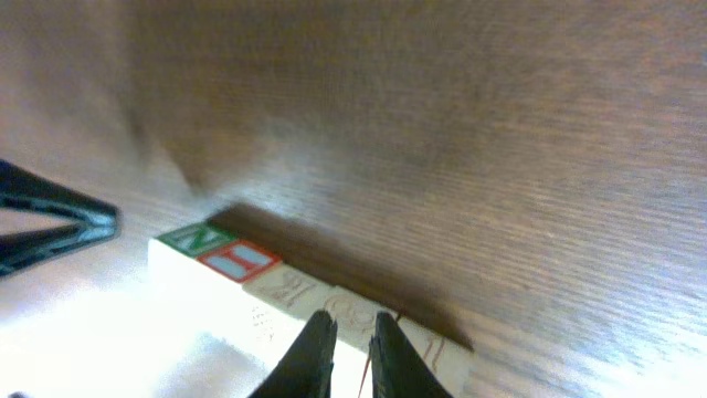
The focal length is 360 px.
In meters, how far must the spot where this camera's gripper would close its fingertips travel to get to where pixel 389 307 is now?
0.059

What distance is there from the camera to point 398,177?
135 millimetres

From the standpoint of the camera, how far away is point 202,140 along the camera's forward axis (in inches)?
7.28

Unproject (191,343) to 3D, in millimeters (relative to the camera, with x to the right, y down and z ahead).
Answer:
(-104, 95, 233)

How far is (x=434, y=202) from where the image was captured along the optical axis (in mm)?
130

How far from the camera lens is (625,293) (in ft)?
0.349

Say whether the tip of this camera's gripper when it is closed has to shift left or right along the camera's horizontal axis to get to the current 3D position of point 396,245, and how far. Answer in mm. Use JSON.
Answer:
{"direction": "right", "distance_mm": 18}

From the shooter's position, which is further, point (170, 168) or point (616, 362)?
point (170, 168)

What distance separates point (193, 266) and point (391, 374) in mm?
127

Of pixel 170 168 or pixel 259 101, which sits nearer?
pixel 259 101

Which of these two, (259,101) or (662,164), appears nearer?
(662,164)

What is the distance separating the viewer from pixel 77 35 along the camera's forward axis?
222mm

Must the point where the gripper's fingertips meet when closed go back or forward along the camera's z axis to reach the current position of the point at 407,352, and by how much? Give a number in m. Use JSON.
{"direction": "back", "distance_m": 0.025}

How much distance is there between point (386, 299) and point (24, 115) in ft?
1.062

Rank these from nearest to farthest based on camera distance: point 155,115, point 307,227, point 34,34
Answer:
point 307,227 → point 155,115 → point 34,34

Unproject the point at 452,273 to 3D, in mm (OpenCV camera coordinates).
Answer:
(38, 28, 133)

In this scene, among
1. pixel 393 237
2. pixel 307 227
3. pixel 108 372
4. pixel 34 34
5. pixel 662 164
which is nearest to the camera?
pixel 662 164

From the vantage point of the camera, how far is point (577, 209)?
0.108 meters

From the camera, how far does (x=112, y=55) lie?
0.208 meters

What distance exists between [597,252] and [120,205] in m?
0.264

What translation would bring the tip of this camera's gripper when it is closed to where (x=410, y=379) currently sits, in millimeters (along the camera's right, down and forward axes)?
(10, -4, -35)

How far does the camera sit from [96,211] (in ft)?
0.584

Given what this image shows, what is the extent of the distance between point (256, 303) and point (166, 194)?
0.107 meters

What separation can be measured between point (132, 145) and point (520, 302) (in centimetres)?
22.5

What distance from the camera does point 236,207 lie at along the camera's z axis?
0.183 meters

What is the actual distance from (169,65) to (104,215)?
0.083 metres

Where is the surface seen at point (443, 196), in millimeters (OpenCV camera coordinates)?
(33, -1, 128)
